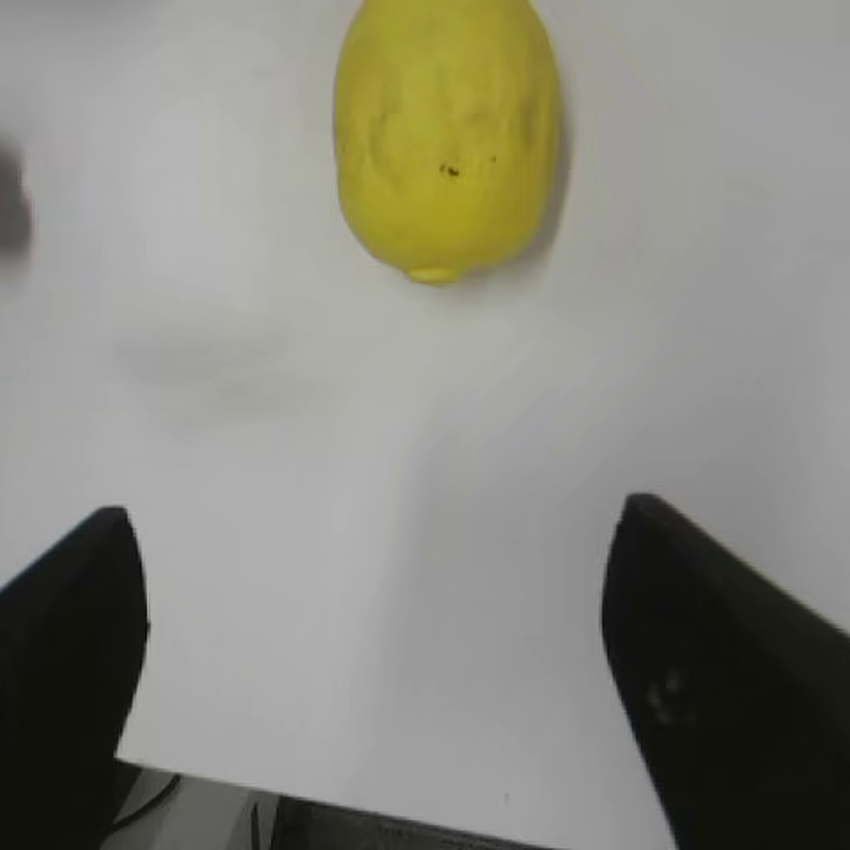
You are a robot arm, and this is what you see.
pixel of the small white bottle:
Not visible.
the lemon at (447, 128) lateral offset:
2.0 cm right.
